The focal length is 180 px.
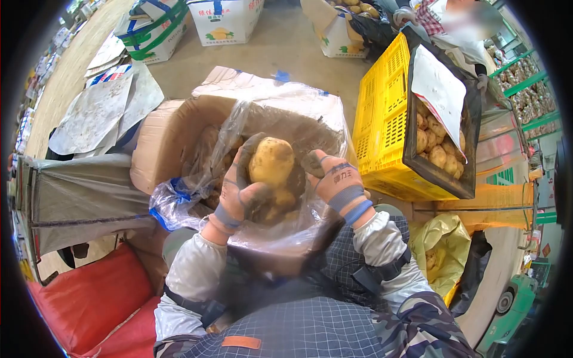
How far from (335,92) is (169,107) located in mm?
800

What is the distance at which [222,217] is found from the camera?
280mm

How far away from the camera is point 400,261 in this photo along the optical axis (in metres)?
0.277

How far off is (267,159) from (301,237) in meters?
0.230

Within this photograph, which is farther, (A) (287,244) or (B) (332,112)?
(B) (332,112)

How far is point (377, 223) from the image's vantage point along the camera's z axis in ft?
0.942

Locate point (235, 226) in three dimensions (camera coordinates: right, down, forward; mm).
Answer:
(-90, 72, 290)

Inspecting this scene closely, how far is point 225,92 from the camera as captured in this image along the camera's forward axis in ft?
1.487

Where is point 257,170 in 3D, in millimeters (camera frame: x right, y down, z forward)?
(-52, -20, 288)

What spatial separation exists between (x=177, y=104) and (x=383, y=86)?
0.770 metres

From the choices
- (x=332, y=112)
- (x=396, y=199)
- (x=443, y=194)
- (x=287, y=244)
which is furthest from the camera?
(x=396, y=199)

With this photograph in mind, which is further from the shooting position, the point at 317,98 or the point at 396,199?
the point at 396,199

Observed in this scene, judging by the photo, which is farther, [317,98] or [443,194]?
[443,194]

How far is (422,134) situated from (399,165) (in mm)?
115

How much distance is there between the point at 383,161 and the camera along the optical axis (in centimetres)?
52.7

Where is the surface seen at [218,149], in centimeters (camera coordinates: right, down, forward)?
(-22.2, -10.4, 53.5)

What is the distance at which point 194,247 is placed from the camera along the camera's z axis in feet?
0.893

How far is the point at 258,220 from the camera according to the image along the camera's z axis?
676mm

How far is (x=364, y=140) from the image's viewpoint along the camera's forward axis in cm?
72.7

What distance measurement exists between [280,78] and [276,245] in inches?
19.16

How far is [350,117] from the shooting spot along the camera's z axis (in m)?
0.875

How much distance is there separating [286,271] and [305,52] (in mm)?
1098

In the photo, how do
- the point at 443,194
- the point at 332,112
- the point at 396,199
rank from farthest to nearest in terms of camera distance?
the point at 396,199, the point at 443,194, the point at 332,112
